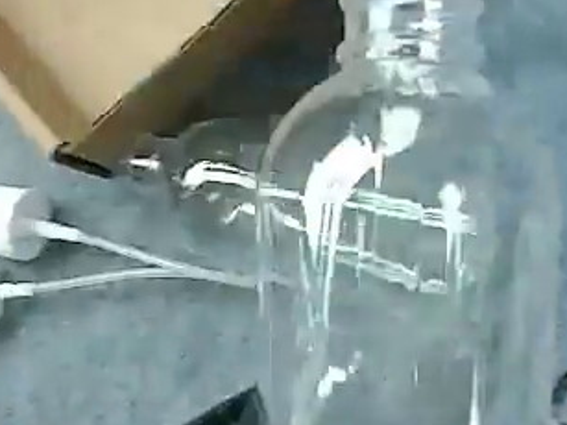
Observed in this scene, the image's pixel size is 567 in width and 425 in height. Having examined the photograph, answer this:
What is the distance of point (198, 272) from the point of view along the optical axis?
0.265m

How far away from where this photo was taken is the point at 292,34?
0.268 metres

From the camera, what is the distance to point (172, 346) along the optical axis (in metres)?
0.266

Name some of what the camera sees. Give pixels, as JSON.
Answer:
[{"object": "uncapped clear bottle", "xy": [410, 274]}]

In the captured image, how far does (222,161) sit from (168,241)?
1.54 inches

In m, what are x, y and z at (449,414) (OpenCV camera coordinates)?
(0.023, 0.028, 0.115)

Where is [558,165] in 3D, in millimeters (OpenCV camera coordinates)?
(80, -14, 245)

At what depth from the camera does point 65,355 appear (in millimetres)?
273

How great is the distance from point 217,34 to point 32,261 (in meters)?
0.099

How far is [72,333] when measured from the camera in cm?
27.4

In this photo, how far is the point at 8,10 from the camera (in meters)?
0.288

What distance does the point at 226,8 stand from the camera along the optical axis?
237 millimetres

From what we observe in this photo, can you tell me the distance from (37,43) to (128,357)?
10.8cm

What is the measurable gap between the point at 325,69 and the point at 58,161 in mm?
87

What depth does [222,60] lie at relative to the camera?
0.264m
